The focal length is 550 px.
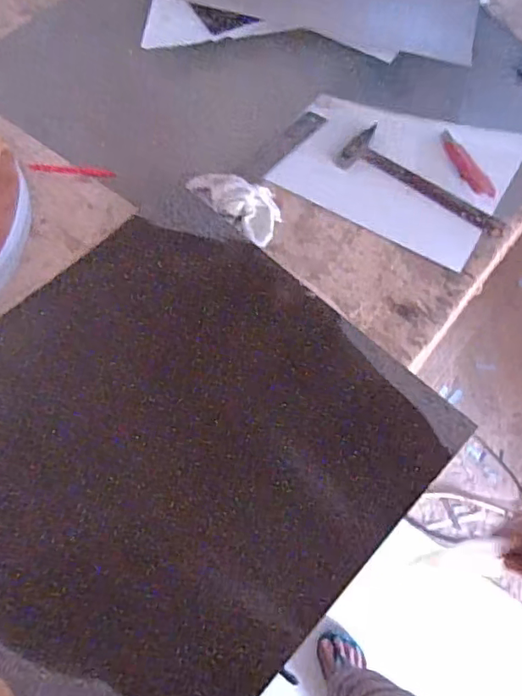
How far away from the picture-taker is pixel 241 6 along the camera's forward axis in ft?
3.204

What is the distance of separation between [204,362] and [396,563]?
41.01 inches

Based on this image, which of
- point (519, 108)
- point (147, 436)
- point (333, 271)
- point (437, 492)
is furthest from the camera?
point (437, 492)

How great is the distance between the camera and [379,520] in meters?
0.589

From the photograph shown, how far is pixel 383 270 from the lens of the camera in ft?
2.605

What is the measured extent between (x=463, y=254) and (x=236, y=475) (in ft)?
1.544

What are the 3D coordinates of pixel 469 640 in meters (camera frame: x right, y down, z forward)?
(0.498, 0.698, 1.320)

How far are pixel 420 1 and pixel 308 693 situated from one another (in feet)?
4.601

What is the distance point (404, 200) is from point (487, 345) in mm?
818

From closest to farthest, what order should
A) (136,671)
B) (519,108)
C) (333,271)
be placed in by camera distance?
1. (136,671)
2. (333,271)
3. (519,108)

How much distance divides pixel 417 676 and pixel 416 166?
118.5 centimetres

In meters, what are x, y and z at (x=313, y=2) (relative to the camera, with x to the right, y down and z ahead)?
(0.093, -0.620, 0.992)

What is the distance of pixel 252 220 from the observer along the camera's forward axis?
30.38 inches

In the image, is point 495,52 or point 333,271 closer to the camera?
point 333,271

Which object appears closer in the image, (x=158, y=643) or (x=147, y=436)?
(x=158, y=643)

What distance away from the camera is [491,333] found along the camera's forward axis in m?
1.524

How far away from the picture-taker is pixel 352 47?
0.955 metres

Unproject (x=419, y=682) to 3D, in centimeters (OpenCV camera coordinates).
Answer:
(38.2, 80.3, 133.0)

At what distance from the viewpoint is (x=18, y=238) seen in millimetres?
773

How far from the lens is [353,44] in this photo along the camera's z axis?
956mm

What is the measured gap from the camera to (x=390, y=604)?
1408 millimetres

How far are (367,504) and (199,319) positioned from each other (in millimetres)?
279

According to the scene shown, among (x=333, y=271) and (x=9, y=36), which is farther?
(x=9, y=36)
